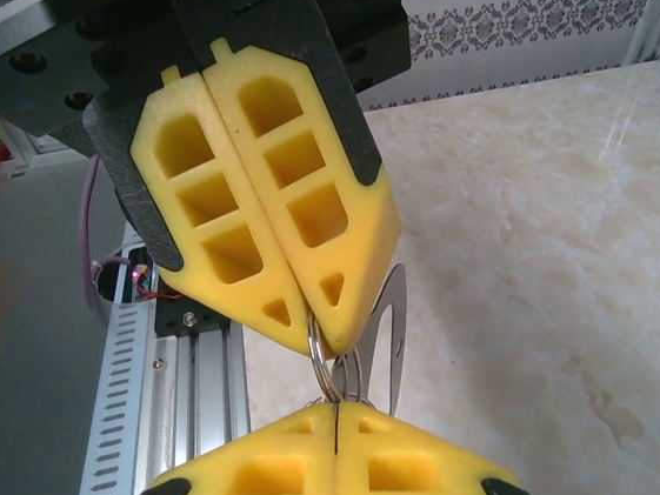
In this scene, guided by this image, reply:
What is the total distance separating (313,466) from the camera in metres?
0.067

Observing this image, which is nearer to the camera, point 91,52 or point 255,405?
point 91,52

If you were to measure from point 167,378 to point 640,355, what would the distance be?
1.325 feet

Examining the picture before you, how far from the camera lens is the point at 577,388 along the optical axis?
0.365 metres

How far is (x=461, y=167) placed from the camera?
585 millimetres

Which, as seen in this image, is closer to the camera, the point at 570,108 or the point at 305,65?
the point at 305,65

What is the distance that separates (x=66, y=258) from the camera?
0.525 metres

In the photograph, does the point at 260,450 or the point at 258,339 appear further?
the point at 258,339

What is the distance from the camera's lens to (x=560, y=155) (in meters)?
0.585

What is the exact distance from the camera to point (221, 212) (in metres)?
0.100

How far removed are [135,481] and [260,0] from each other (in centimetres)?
36.5

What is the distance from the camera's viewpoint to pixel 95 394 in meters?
0.400

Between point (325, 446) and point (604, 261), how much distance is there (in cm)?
47.1

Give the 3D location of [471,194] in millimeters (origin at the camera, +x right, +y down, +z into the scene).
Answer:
(167, -62, 546)

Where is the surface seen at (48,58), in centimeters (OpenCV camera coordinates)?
(-5.9, -4.0, 9.7)

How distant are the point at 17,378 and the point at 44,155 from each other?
1.298 ft

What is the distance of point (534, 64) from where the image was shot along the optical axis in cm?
78.0

